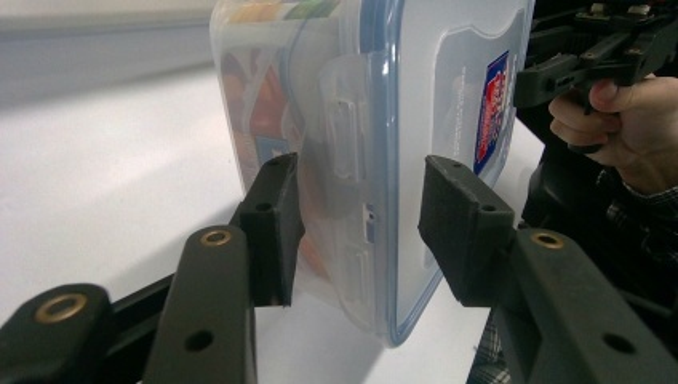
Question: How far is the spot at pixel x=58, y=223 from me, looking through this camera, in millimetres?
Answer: 147 mm

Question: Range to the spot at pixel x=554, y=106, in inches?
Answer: 11.3 in

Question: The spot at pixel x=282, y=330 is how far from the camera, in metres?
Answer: 0.173 m

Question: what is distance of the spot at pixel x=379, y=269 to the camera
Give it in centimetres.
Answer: 12.6 cm

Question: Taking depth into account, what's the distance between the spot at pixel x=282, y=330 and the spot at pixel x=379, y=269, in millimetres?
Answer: 75 mm

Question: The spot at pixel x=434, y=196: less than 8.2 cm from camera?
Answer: nope

